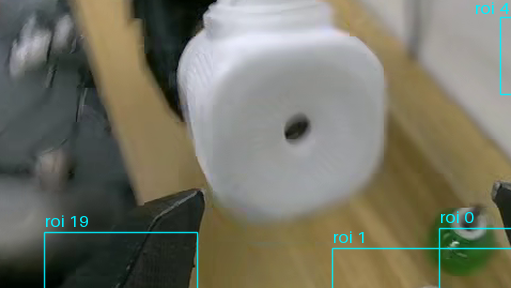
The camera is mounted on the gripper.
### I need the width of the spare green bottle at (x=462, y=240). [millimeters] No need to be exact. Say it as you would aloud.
Forty-seven millimetres.

